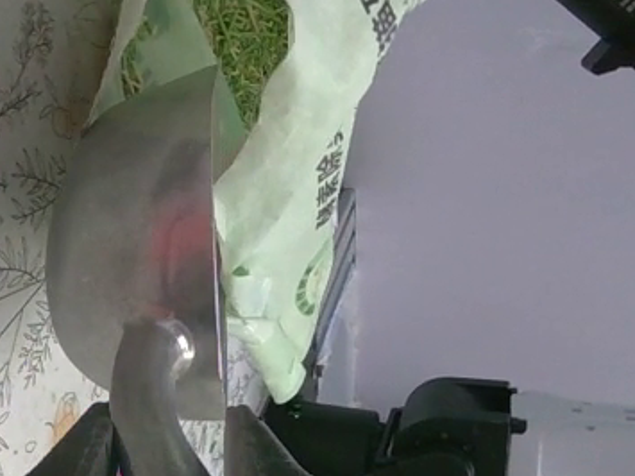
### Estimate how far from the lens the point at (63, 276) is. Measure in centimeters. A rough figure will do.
16 cm

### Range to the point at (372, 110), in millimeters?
733 mm

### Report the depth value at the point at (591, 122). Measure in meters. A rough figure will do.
0.71 m

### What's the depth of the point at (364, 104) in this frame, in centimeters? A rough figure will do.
73 cm

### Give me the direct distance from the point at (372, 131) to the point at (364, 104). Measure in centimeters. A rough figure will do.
3 cm

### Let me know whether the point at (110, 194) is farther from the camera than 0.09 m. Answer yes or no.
Yes

